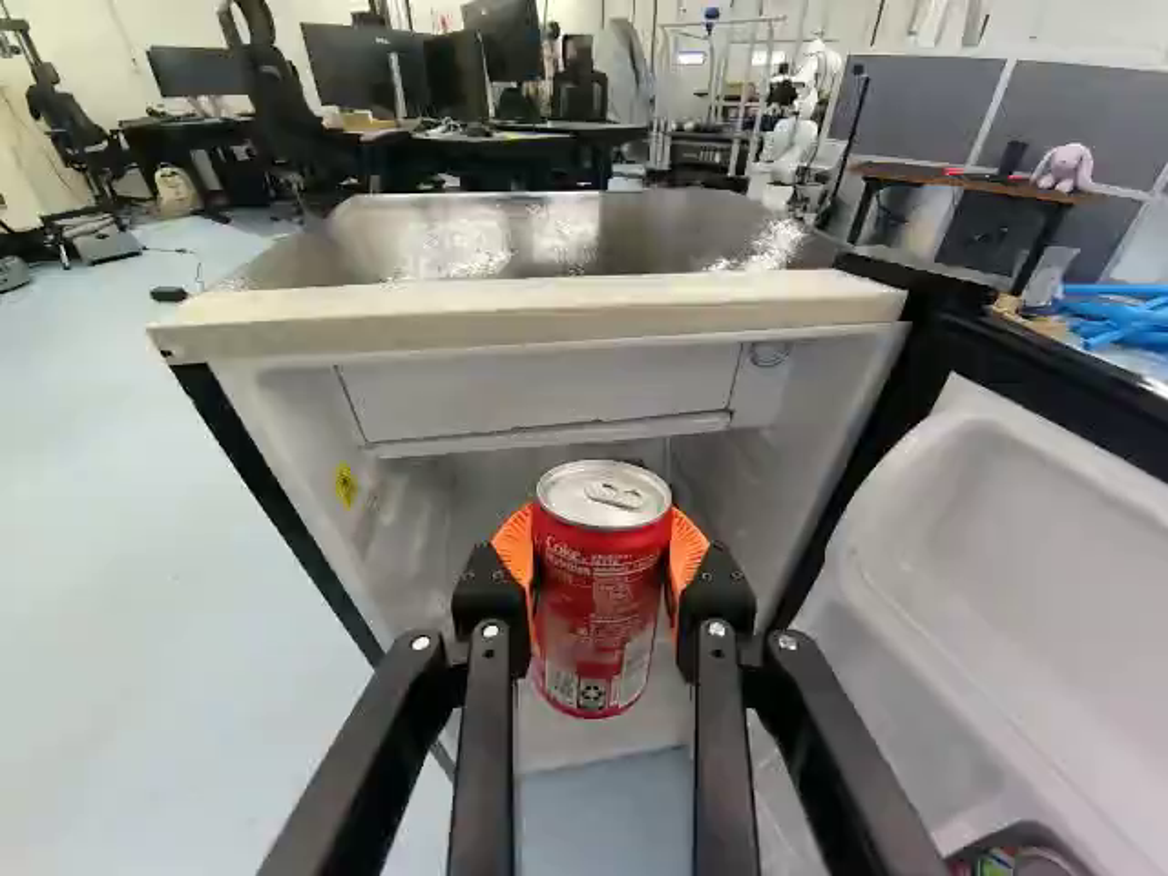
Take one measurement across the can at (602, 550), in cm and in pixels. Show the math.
True size ≈ 11.6 cm
Edges: (602, 460), (602, 716)
Size in pixels = 716 - 460 = 256 px
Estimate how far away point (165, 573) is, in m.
1.029
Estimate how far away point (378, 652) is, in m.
0.440
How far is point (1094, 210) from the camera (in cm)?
225.9
